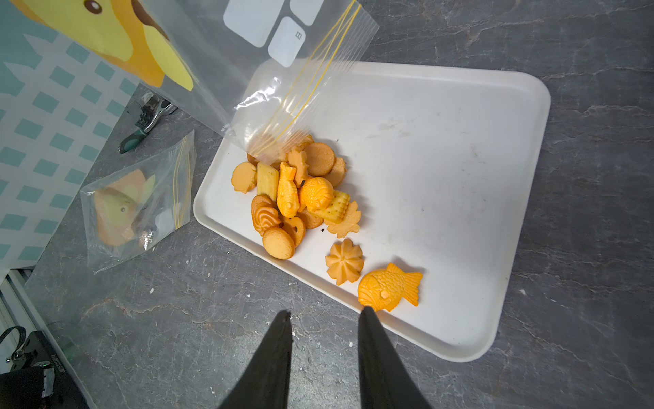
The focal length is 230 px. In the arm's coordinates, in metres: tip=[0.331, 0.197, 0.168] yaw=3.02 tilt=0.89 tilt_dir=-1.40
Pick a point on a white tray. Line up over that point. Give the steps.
White tray: at (442, 159)
Where the gripper would land: (373, 309)
Error right in the picture ~ 0.086 m
Error up in the picture ~ 0.142 m
Picture right, in the arm's axes = (cos(yaw), sin(yaw)) = (cos(3.02), sin(3.02)) = (-0.993, 0.121)
Picture up, in the arm's axes = (-sin(yaw), cos(yaw)) = (-0.121, -0.993)
Move = error right * picture right + error up * picture up = 0.086 * (-0.993, 0.121) + 0.142 * (-0.121, -0.993) = (-0.103, -0.131) m
Goal = tip + move = (0.331, 0.197) + (-0.103, -0.131) = (0.228, 0.066) m
Length of the move = sqrt((-0.103)**2 + (-0.131)**2) = 0.167 m
Lined up before the move (within 0.02 m)? 0.167 >= 0.02, so no
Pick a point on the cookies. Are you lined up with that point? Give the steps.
Cookies: at (304, 198)
Where the gripper would land: (373, 309)
Error right in the picture ~ -0.068 m
Error up in the picture ~ 0.109 m
Picture right, in the arm's axes = (cos(yaw), sin(yaw)) = (cos(3.02), sin(3.02)) = (-0.993, 0.121)
Picture up, in the arm's axes = (-sin(yaw), cos(yaw)) = (-0.121, -0.993)
Move = error right * picture right + error up * picture up = -0.068 * (-0.993, 0.121) + 0.109 * (-0.121, -0.993) = (0.054, -0.116) m
Goal = tip + move = (0.331, 0.197) + (0.054, -0.116) = (0.385, 0.081) m
Length of the move = sqrt(0.054**2 + (-0.116)**2) = 0.128 m
Lined up (within 0.02 m)? 0.128 >= 0.02, so no
